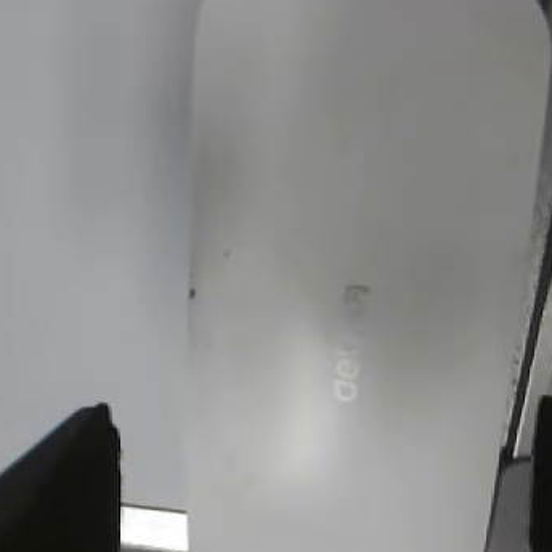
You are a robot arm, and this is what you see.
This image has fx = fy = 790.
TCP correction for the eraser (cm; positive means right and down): [1.0, -1.2]
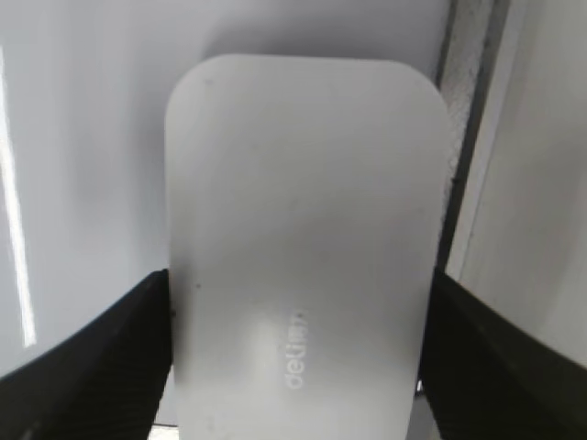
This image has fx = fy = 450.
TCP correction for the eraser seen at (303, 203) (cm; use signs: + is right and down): [0.2, -3.4]
